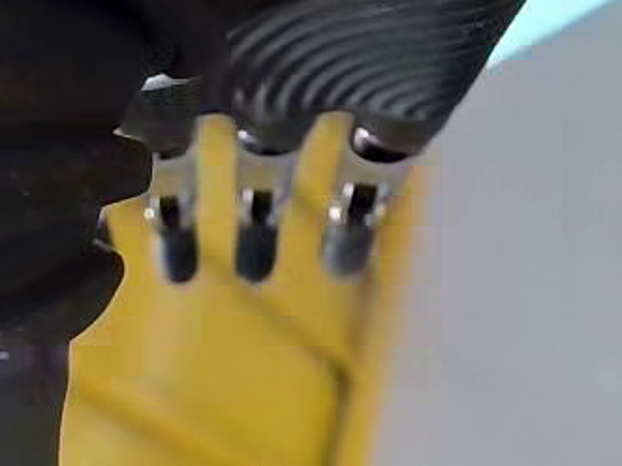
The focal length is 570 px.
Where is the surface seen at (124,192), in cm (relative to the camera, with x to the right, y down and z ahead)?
(-2.3, -0.5, 7.0)

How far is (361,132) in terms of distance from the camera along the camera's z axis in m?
0.12

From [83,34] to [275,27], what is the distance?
31 mm

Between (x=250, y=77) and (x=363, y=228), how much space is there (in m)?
0.08

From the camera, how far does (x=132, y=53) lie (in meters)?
0.06

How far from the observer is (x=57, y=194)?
59 mm

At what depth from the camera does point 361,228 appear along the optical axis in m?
0.16

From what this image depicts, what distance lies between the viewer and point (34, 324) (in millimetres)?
59

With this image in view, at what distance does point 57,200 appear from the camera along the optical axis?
0.194ft

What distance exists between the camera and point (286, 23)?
0.08 meters

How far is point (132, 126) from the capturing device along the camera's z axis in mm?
106

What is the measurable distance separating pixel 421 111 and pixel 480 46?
1.8 cm

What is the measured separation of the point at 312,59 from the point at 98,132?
0.04 metres

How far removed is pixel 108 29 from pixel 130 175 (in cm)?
1.7

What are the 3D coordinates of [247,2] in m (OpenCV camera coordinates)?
(-0.008, -0.027, 0.075)

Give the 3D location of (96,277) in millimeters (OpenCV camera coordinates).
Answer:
(-27, 5, 69)

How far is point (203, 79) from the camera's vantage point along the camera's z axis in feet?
0.30
